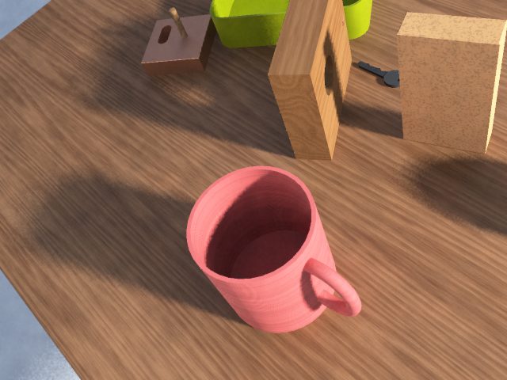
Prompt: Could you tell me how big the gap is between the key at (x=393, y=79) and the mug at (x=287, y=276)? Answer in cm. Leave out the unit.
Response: 17

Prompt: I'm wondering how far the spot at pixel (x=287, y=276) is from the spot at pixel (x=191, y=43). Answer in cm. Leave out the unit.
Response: 35

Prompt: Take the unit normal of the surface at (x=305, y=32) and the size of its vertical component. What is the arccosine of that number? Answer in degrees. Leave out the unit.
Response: 0

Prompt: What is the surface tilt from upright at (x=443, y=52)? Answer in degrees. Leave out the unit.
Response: 0

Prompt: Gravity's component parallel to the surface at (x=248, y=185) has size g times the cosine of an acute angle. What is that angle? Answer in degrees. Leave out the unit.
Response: 0

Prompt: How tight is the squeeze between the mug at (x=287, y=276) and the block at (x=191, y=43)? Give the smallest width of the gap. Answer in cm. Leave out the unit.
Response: 23

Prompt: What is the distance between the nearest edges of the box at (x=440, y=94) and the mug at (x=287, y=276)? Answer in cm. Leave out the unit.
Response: 12

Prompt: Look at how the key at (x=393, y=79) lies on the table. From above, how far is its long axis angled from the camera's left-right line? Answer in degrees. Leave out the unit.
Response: 36

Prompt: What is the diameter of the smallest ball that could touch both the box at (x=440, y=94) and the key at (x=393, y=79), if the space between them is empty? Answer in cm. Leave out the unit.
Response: 4

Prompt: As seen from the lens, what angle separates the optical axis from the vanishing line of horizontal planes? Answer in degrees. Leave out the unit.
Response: 53

